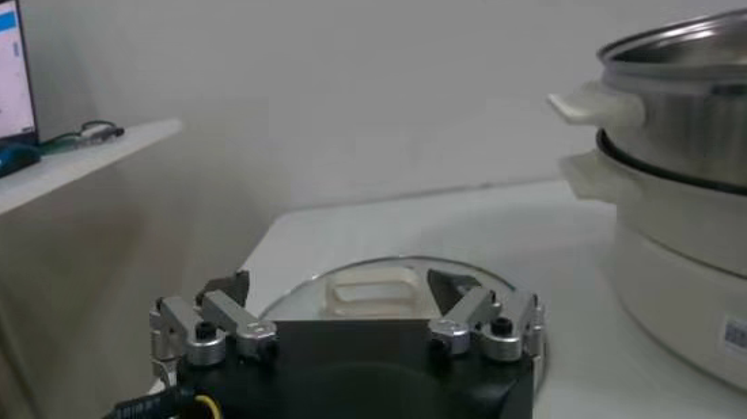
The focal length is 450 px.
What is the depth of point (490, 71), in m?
0.650
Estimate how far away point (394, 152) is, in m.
0.723
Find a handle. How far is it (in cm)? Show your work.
Location: (598, 106)
Edge pixels: (550, 105), (643, 105)
Apparent span = 643 - 550 = 93 px
Actual span ~ 6.4 cm
Depth = focal length * actual span / apparent span = 450 * 6.4 / 93 = 31.0 cm
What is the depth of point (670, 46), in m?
0.399
